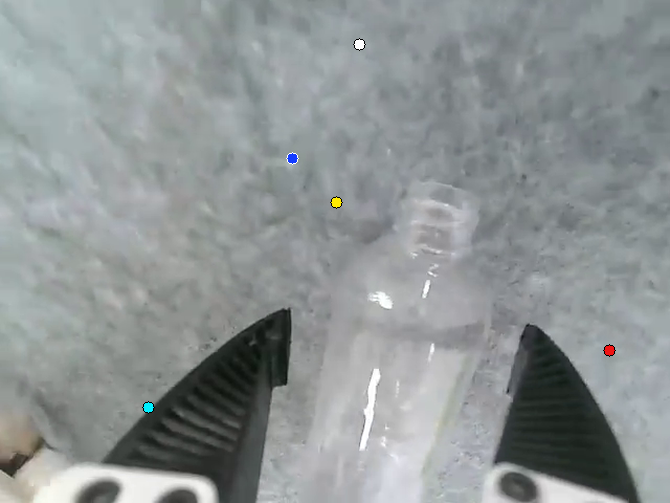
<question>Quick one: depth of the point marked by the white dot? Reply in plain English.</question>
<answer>That's 125 millimetres.</answer>
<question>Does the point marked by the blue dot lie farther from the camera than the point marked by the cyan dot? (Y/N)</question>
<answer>N.</answer>
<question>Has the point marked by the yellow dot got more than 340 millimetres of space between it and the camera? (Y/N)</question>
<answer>N.</answer>
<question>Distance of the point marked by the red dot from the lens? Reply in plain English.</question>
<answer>It's about 159 millimetres away.</answer>
